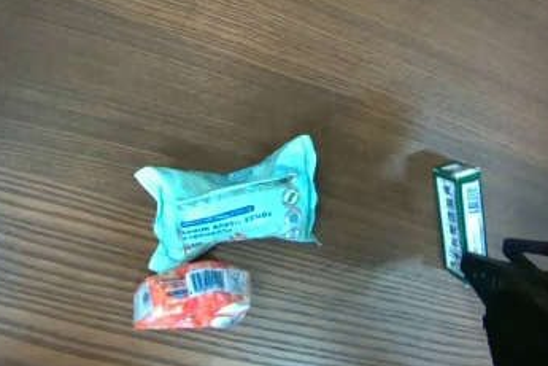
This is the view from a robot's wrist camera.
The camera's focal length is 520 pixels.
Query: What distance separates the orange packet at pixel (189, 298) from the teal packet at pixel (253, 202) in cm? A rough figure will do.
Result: Approximately 7 centimeters.
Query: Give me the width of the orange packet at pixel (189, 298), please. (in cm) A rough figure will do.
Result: Approximately 4 centimeters.
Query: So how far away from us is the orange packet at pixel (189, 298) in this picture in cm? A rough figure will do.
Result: Approximately 33 centimeters.
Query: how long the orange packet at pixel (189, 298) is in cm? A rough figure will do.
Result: Roughly 7 centimeters.
